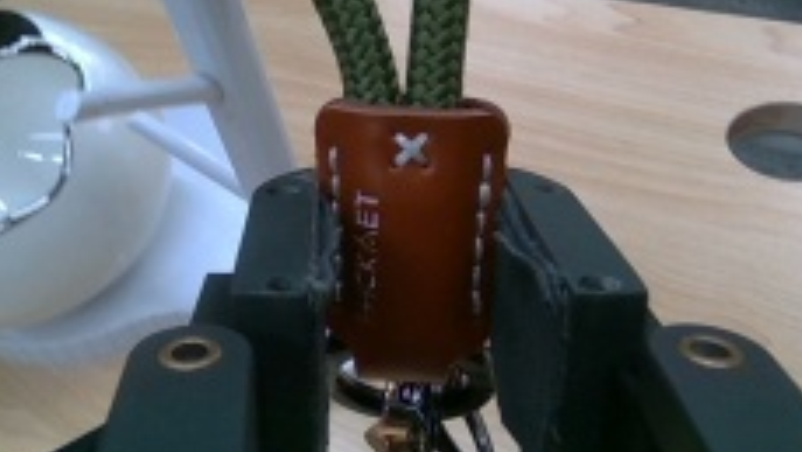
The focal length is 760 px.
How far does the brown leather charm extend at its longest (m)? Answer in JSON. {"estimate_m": 0.032}
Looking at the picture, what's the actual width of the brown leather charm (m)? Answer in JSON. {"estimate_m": 0.018}
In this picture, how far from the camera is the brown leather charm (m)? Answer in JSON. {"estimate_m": 0.083}
